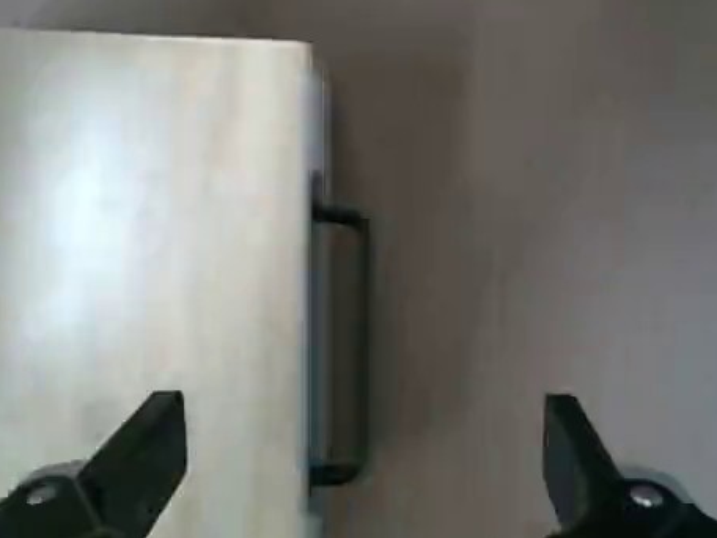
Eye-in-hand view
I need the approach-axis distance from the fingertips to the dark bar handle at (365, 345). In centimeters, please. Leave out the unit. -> 34.0
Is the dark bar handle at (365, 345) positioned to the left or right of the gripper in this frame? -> left
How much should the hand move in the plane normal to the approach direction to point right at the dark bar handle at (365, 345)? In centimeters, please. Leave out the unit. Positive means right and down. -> [-2.7, 11.1]
